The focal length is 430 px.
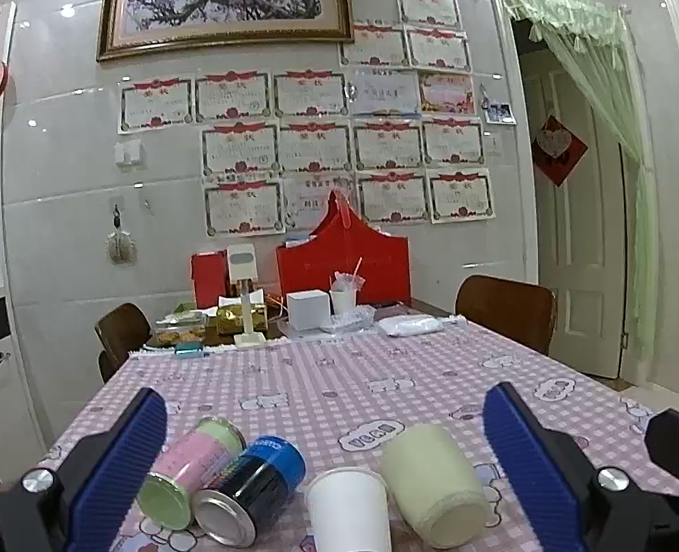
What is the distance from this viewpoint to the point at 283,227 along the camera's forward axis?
4.891ft

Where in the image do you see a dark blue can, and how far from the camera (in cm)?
[253,492], 32.4 cm

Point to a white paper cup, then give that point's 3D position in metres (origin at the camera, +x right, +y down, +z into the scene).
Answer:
(349, 527), at (0.009, 0.185, 0.277)

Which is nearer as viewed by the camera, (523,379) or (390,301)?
(523,379)

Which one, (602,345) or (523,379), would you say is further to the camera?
(602,345)

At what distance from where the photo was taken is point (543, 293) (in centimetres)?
98.3

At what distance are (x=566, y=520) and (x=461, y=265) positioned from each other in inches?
64.30

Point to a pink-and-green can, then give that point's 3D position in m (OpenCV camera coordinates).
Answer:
(189, 468), at (-0.138, 0.179, 0.353)

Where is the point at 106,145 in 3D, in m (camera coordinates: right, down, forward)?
(-0.834, -0.472, 1.331)

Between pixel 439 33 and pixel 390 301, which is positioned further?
pixel 439 33

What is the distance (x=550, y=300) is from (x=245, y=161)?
1.07 metres

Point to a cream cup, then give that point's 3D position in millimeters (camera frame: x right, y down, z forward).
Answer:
(435, 486), at (77, 165, 303)

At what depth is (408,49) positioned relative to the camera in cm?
150.6

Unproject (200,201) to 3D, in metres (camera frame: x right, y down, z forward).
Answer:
(-0.484, -0.259, 1.424)

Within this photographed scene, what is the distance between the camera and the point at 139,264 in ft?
4.61

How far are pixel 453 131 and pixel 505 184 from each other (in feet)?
1.00

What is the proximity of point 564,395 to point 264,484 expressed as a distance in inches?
18.10

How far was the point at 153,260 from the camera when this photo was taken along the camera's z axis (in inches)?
55.61

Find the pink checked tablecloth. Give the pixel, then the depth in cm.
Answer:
[319, 392], 68.5 cm

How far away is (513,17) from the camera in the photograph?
1.56 m

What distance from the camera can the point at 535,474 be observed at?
3.19 inches

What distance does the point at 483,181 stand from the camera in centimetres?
162.2
